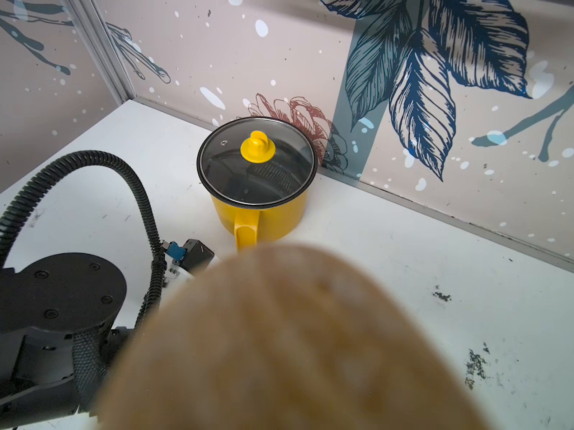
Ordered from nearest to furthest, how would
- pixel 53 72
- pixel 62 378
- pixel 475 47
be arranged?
pixel 62 378, pixel 475 47, pixel 53 72

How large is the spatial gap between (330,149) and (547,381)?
1.537 feet

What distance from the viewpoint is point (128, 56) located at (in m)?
0.559

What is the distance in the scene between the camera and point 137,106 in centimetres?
59.2

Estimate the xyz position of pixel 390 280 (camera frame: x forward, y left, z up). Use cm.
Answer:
(39.8, -16.9, -10.0)

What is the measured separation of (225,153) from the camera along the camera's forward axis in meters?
0.348

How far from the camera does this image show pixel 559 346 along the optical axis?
1.181ft

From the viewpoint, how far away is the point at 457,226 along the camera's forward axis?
463 millimetres

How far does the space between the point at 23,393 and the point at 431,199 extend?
584 millimetres

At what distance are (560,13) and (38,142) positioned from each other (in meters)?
0.881

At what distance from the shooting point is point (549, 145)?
34.9 centimetres

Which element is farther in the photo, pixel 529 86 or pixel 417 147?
pixel 417 147

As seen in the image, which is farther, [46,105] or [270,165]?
[46,105]

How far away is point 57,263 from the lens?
0.516 feet

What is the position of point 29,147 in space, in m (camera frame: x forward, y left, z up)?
(0.511, 0.549, 0.135)

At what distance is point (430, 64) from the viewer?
34.1cm

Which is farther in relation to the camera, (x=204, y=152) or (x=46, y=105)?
(x=46, y=105)

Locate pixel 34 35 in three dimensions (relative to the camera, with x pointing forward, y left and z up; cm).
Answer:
(45.5, 48.2, 32.0)

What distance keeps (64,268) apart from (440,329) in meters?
0.446

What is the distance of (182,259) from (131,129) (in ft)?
1.464

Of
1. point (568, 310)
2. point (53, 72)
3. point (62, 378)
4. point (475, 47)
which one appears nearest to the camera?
point (62, 378)

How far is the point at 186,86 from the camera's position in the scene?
553 millimetres
